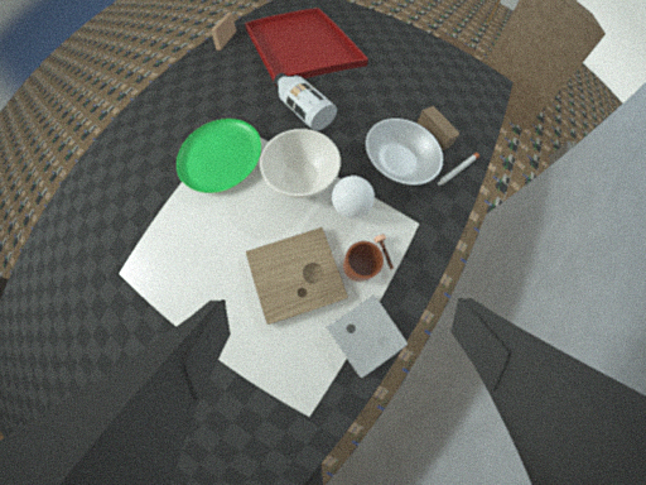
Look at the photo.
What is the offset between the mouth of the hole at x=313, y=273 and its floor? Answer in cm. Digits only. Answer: 1.0
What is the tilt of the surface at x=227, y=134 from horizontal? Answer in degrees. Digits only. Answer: 2
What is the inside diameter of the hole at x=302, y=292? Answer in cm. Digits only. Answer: 1.5
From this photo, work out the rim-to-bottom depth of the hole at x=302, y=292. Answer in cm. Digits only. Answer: 0.9
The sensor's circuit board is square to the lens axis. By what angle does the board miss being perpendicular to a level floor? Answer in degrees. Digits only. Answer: 73
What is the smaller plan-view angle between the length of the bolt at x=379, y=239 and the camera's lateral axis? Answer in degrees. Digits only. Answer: 71
